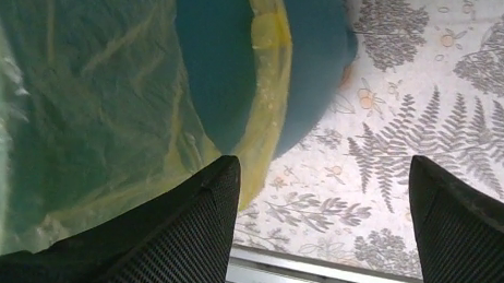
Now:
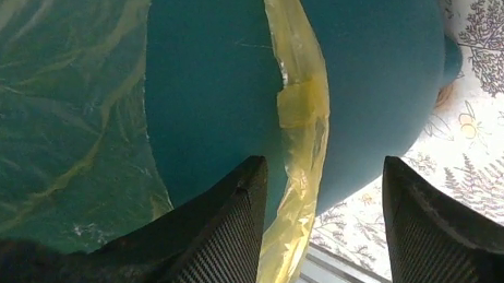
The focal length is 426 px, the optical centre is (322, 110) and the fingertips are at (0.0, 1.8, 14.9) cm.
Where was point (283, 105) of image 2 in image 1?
[255, 30]
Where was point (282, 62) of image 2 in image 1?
[252, 0]
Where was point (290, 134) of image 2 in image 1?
[261, 56]
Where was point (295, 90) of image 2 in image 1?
[264, 18]
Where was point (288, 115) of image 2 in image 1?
[260, 38]
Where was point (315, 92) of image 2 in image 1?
[279, 24]
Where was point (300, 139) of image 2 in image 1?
[270, 57]
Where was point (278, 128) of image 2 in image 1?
[251, 54]
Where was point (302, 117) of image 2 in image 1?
[271, 40]
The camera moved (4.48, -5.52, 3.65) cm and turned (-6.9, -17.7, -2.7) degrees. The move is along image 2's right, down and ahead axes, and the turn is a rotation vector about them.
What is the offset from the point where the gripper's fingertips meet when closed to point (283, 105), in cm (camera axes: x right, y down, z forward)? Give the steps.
Match in image 1: (255, 30)
Lens distortion: small
With the camera's turn undone = (255, 30) rotated by (6.9, 17.7, 2.7) degrees = (393, -25)
Parallax in y = -25 − 105 = -130 px
Pixels from centre = -25 − 110 = -135 px
Depth = (focal length × move down − pixels from centre × move ahead) ÷ parallax = (426 × (-5.52) − (-135) × 3.65) ÷ (-130) = (-2351.52 − (-492.75)) ÷ (-130) = -1858.77 ÷ (-130) = 14.3 cm
Right of the camera = (x − centre x) × depth ÷ focal length = (283 − 322) × 14.3 ÷ 426 = -1.3 cm
Down from the camera = (y − centre y) × depth ÷ focal length = (105 − 110) × 14.3 ÷ 426 = -0.2 cm
From the fingertips = (right, down, depth) − fingertips = (-1.3, -0.2, 14.3) − (0.0, 1.8, 14.9) = (-1.3, -2.0, -0.6) cm
If I closed now, would that point be between the fingertips? maybe
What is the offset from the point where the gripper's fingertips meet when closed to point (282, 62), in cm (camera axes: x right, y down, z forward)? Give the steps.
Match in image 1: (252, 0)
Lens distortion: small
With the camera's turn undone = (252, 0) rotated by (6.9, 17.7, 2.7) degrees = (391, -57)
Parallax in y = -57 − 62 = -119 px
Pixels from centre = -57 − 110 = -167 px
Depth = (focal length × move down − pixels from centre × move ahead) ÷ parallax = (426 × (-5.52) − (-167) × 3.65) ÷ (-119) = (-2351.52 − (-609.55)) ÷ (-119) = -1741.97 ÷ (-119) = 14.6 cm
Right of the camera = (x − centre x) × depth ÷ focal length = (282 − 322) × 14.6 ÷ 426 = -1.4 cm
Down from the camera = (y − centre y) × depth ÷ focal length = (62 − 110) × 14.6 ÷ 426 = -1.6 cm
From the fingertips = (right, down, depth) − fingertips = (-1.4, -1.6, 14.6) − (0.0, 1.8, 14.9) = (-1.4, -3.4, -0.3) cm
If I closed now, would that point be between the fingertips? no
